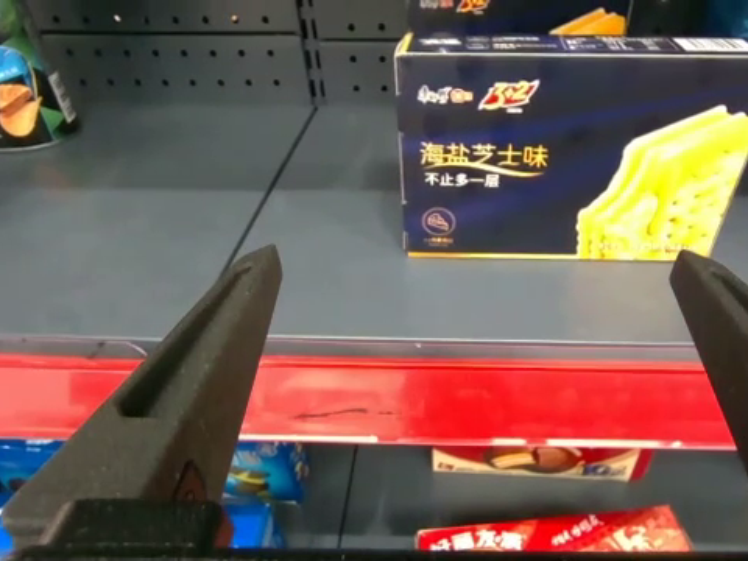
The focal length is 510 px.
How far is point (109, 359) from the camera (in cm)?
23.5
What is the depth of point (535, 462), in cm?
59.8
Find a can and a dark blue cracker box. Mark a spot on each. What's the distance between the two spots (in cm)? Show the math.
Can: pixel (7, 94), depth ≈ 36.7 cm
Dark blue cracker box: pixel (578, 137), depth ≈ 22.9 cm
Gap across the image ≈ 38.4 cm
Depth gap = 36.7 - 22.9 = 13.8 cm
Distance = √(gap across the image² + depth gap²) = √(38.4² + 13.8²) = 40.8 cm
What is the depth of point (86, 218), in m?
0.31
